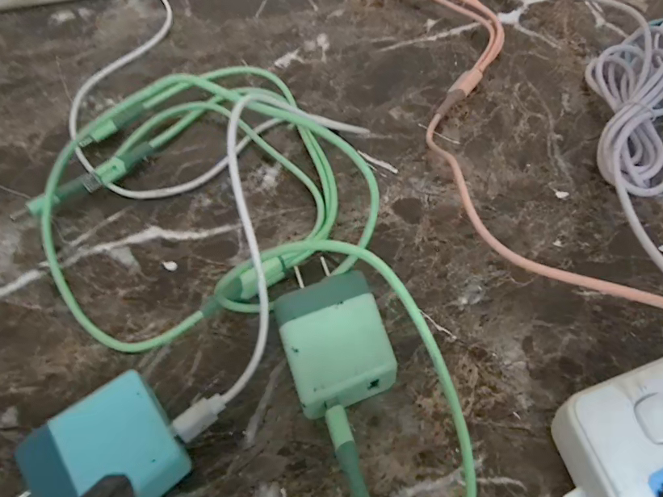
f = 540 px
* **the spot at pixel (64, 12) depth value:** 0.385 m
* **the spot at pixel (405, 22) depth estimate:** 0.365 m
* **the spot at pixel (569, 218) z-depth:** 0.275 m
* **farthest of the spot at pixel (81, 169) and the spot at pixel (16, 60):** the spot at pixel (16, 60)
